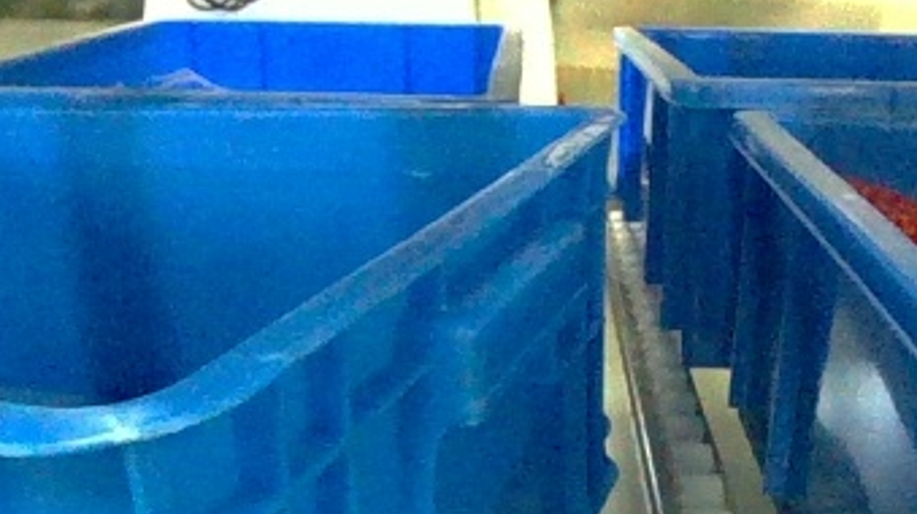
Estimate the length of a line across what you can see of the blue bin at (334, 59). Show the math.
Physical span: about 34.4 cm
Edges: (28, 55), (518, 62)
Span in pixels = sqrt((518 - 28)^2 + (62 - 55)^2) = 490 px
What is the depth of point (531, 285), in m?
0.306
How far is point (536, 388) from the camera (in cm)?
36.4
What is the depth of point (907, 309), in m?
0.296
